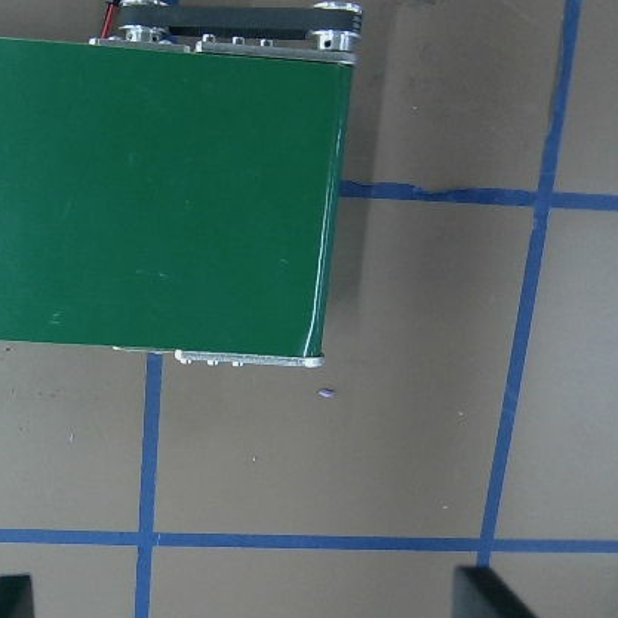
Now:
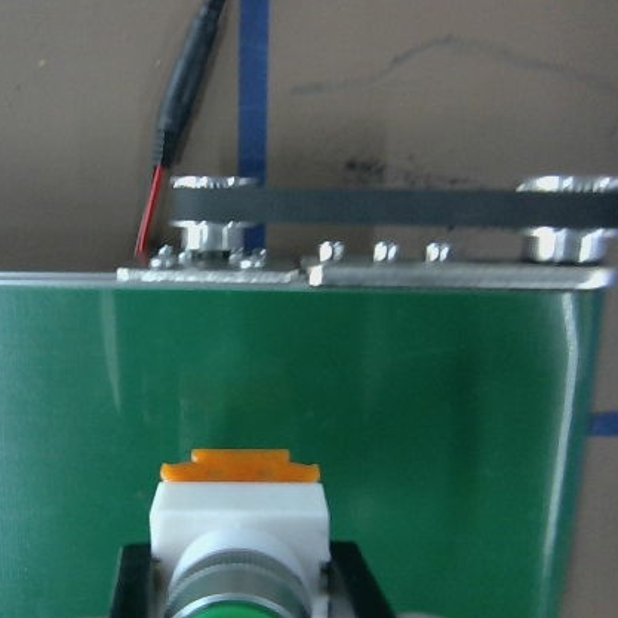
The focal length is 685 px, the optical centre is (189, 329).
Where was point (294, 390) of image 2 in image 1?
[186, 116]
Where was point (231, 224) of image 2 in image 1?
[155, 28]
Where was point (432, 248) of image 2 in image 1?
[263, 40]
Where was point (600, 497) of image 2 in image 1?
[377, 240]
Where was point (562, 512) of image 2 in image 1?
[330, 197]
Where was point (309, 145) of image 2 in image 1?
[205, 0]
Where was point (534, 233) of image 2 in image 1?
[316, 33]
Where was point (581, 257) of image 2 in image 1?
[341, 47]
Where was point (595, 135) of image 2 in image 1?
[375, 6]
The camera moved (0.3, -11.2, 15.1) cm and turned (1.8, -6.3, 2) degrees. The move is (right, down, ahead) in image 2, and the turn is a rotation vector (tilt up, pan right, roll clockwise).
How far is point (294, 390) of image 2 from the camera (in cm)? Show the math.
In image 1: (186, 116)
Lens distortion: small
Without the rotation = (186, 116) rotated by (-1.8, 6.3, -2) degrees = (254, 137)
Shift in y = 137 - 390 = -253 px
Pixels from centre = 137 - 329 = -192 px
Depth = (focal length × move down - pixels from centre × move ahead) / shift = (685 × (-11.2) - (-192) × 15.1) / (-253) = (-7672 - (-2899.2)) / (-253) = -4772.8 / (-253) = 18.9 cm
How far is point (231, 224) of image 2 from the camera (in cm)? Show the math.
In image 1: (155, 28)
Lens distortion: small
Without the rotation = (155, 28) rotated by (-1.8, 6.3, -2) degrees = (220, 53)
Shift in y = 53 - 224 = -171 px
Pixels from centre = 53 - 329 = -276 px
Depth = (focal length × move down - pixels from centre × move ahead) / shift = (685 × (-11.2) - (-276) × 15.1) / (-171) = (-7672 - (-4167.6)) / (-171) = -3504.4 / (-171) = 20.5 cm
